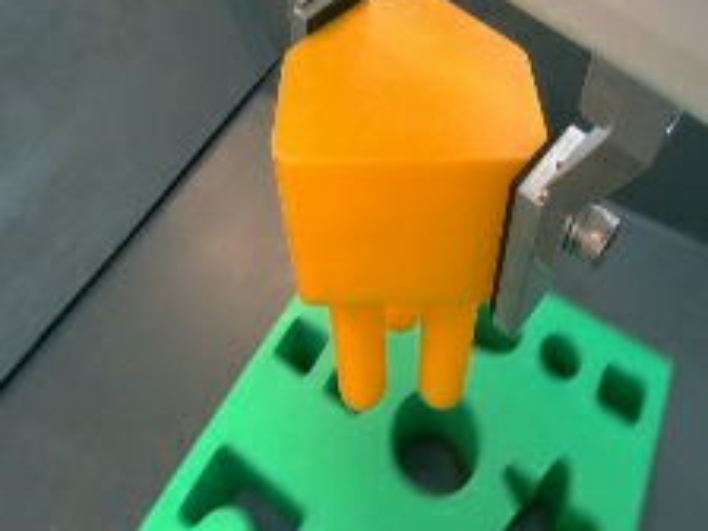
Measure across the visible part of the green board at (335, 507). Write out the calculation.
Real size ≈ 26.3 cm
Edge pixels: (156, 507), (640, 507)
Size in the image = 640 − 156 = 484 px
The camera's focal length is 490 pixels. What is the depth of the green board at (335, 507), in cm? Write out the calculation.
Distance from the camera = focal length × real size ÷ size in the image = 490 × 26.3 ÷ 484 = 26.6 cm
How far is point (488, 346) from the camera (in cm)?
36.2
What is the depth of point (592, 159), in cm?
9.9
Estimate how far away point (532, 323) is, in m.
0.320
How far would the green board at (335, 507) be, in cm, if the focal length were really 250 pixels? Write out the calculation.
Distance from the camera = focal length × real size ÷ size in the image = 250 × 26.3 ÷ 484 = 13.6 cm
